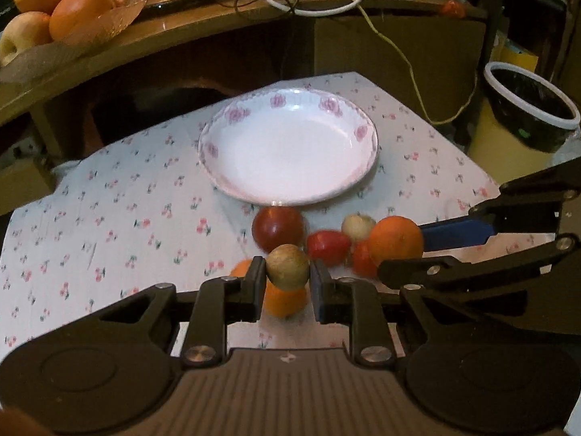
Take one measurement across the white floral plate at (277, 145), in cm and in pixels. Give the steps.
Physical size ≈ 17.7 cm
Edges: (198, 146), (377, 146)
Apparent size = 377 − 198 = 179 px
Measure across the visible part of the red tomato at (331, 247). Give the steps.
Physical size ≈ 3.4 cm
Edges: (308, 236), (347, 255)
Apparent size = √((347 − 308)² + (255 − 236)²) = 43 px
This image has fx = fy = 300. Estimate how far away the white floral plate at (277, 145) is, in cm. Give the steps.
Distance = focal length × physical size / apparent size = 300 × 17.7 / 179 = 29.7 cm
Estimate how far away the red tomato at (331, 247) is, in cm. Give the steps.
Distance = focal length × physical size / apparent size = 300 × 3.4 / 43 = 23.7 cm
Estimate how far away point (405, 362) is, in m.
0.056
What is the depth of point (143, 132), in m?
0.368
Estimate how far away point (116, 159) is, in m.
0.338
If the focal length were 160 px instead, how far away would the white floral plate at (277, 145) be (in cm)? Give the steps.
Distance = focal length × physical size / apparent size = 160 × 17.7 / 179 = 15.8 cm
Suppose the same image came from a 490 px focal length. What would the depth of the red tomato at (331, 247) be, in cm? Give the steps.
Distance = focal length × physical size / apparent size = 490 × 3.4 / 43 = 38.7 cm
